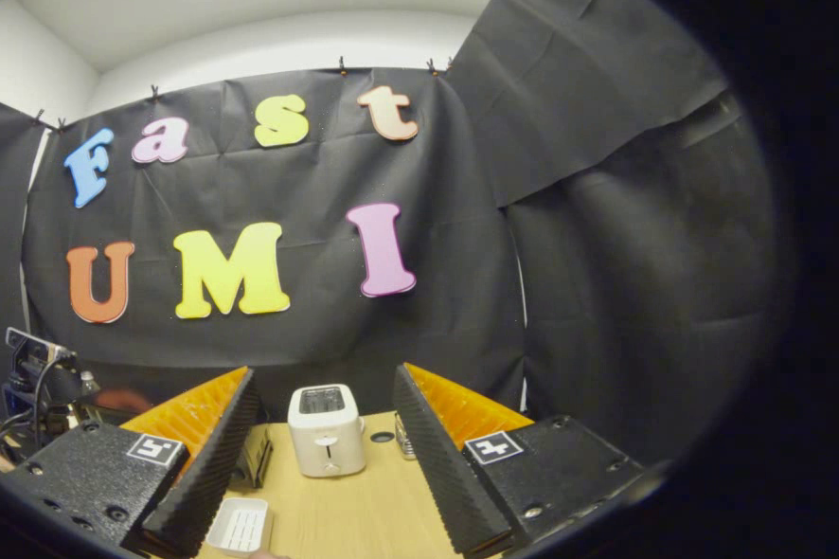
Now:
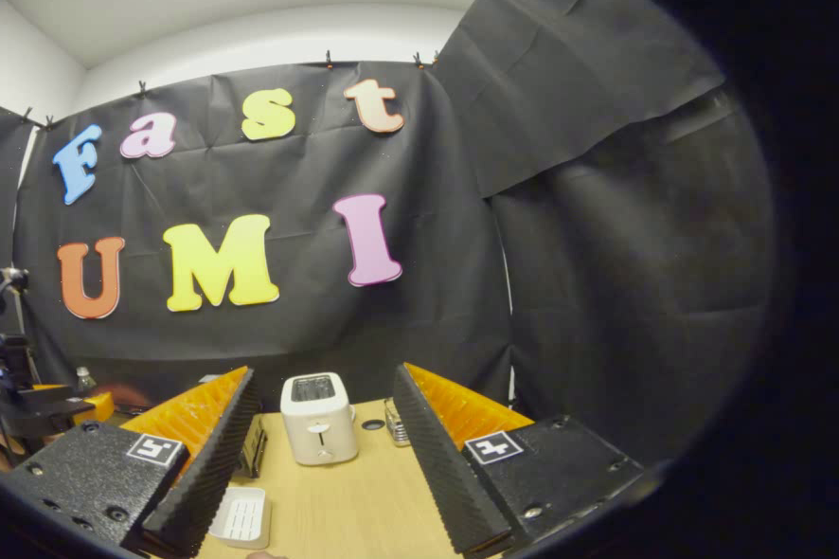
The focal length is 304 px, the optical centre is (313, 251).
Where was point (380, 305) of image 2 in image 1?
[393, 316]
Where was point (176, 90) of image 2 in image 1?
[189, 95]
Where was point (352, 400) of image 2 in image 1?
[362, 412]
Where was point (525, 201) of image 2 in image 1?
[541, 210]
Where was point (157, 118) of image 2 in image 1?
[169, 123]
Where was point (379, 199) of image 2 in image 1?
[393, 208]
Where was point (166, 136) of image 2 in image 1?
[178, 142]
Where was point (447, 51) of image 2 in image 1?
[461, 57]
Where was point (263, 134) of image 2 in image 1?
[276, 140]
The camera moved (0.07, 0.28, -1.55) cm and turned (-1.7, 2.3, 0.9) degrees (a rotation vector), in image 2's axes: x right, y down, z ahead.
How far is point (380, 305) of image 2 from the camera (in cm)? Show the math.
Same point in image 1: (393, 316)
Lens distortion: too large to triangulate
Estimated depth ~ 91.6 cm
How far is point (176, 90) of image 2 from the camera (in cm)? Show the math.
Same point in image 1: (189, 95)
Lens distortion: too large to triangulate
Estimated depth ~ 103.1 cm
